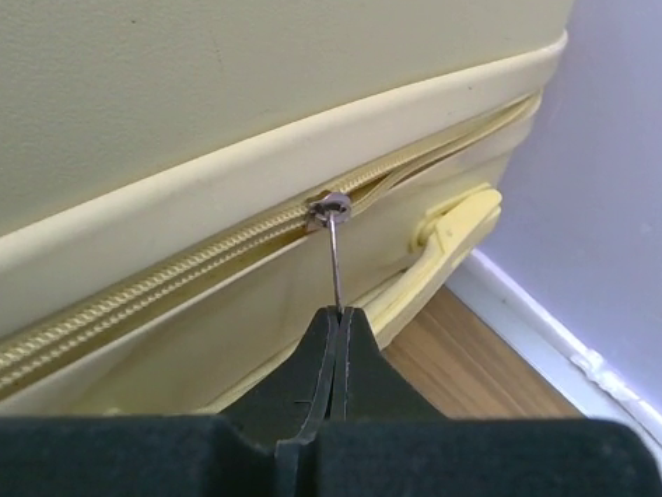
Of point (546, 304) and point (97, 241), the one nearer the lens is point (97, 241).
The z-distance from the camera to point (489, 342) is 0.27 metres.
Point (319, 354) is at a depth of 0.11 metres.
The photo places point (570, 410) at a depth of 0.25 metres.
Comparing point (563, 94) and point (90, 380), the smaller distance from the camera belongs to point (90, 380).
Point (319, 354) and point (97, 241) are 0.05 metres apart.
